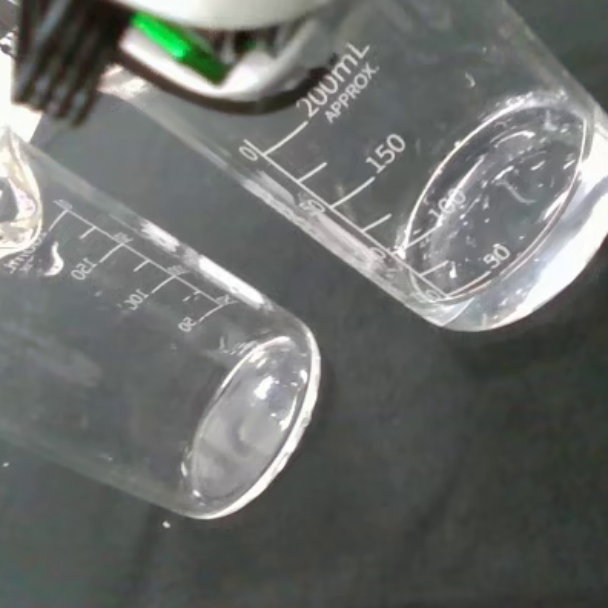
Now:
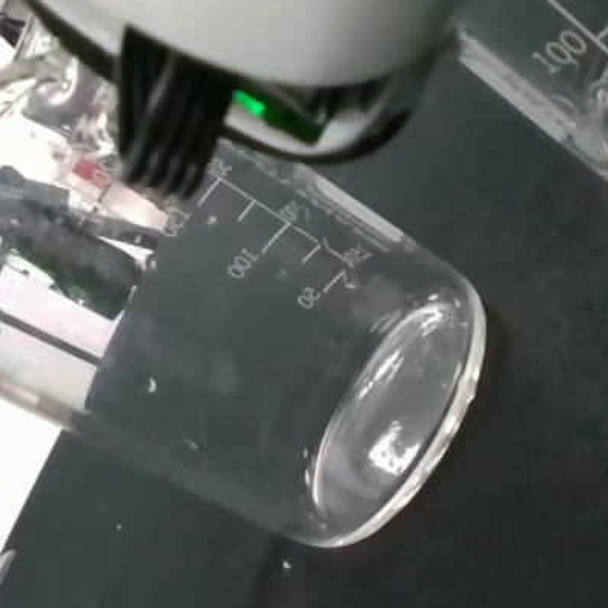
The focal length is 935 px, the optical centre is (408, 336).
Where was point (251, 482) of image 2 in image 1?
[143, 471]
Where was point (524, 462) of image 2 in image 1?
[339, 477]
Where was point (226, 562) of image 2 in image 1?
[114, 513]
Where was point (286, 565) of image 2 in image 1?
[166, 525]
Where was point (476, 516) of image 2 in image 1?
[306, 510]
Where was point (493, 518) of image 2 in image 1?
[317, 513]
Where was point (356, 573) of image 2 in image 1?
[221, 538]
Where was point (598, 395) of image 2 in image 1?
[388, 439]
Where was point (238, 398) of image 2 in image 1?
[136, 413]
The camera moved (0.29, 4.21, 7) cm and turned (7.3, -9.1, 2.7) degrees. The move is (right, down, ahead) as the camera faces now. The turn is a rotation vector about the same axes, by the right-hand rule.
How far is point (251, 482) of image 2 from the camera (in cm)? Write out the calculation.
In image 1: (143, 471)
Lens distortion: small
Without the rotation = (143, 471) rotated by (-7.3, 9.1, -2.7) degrees = (302, 598)
Disparity in y = 598 - 482 = 116 px
Pixels from centre = 598 - 336 = 262 px
Depth = (focal length · move down - pixels from centre · move ahead) / disparity = (935 · 4.21 - 262 · 7) / 116 = (3936.35 - 1834) / 116 = 2102.35 / 116 = 18.1 cm
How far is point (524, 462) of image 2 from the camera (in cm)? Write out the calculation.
In image 1: (339, 477)
Lens distortion: small
Without the rotation = (339, 477) rotated by (-7.3, 9.1, -2.7) degrees = (498, 602)
Disparity in y = 602 - 462 = 140 px
Pixels from centre = 602 - 336 = 266 px
Depth = (focal length · move down - pixels from centre · move ahead) / disparity = (935 · 4.21 - 266 · 7) / 140 = (3936.35 - 1862) / 140 = 2074.35 / 140 = 14.8 cm
